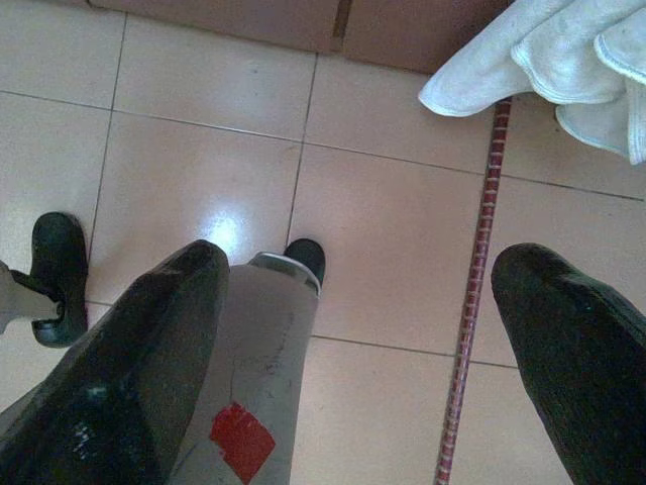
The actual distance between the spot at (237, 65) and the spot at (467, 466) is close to 29in.
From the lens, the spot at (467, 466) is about 27in away.
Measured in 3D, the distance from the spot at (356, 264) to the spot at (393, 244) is 3in.
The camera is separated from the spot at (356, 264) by 26in.
